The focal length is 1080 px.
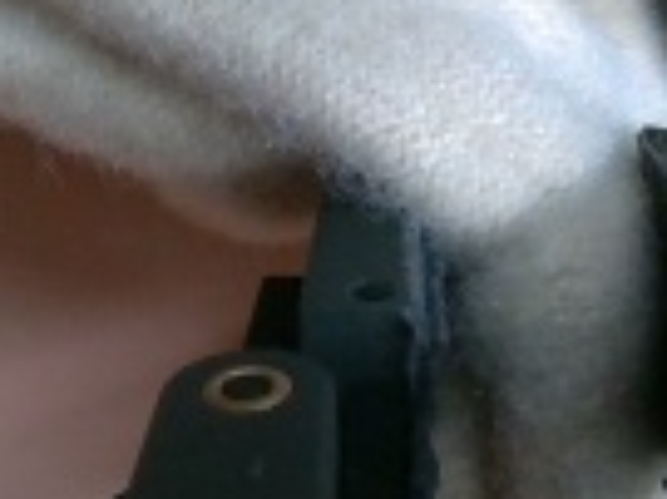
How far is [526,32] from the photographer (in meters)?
0.093

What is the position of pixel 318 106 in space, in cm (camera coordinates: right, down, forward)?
(-0.1, -1.2, 8.9)

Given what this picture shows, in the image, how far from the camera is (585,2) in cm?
9.5

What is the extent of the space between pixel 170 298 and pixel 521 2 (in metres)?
0.102

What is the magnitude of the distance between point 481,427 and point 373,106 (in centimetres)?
3.1

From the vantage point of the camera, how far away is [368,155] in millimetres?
90

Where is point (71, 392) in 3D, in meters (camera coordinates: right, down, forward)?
(-0.040, 0.022, 0.172)

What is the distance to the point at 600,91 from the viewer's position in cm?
9.5

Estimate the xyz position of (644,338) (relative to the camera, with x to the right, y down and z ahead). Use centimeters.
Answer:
(2.7, 0.8, 9.2)

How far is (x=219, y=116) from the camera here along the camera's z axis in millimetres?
95

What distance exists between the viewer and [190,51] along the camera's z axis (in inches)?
3.58

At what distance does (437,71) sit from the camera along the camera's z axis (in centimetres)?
8.8

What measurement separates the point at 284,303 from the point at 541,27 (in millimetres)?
33

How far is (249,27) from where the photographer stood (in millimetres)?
89

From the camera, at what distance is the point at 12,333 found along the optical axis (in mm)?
170

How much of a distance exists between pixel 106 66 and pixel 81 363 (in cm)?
8.6
